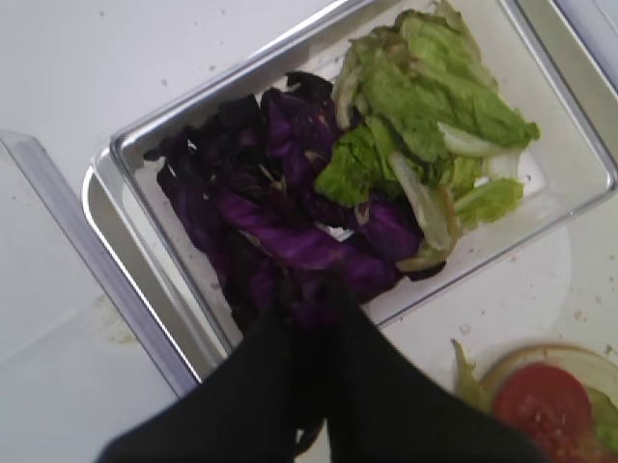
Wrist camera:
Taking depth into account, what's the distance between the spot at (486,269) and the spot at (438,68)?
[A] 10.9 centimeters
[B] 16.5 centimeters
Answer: A
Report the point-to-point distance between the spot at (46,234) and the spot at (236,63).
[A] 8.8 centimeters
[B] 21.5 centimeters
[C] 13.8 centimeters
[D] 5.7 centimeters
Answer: C
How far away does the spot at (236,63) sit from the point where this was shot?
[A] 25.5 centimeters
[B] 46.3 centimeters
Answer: A
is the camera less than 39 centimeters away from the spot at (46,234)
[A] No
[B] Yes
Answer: B
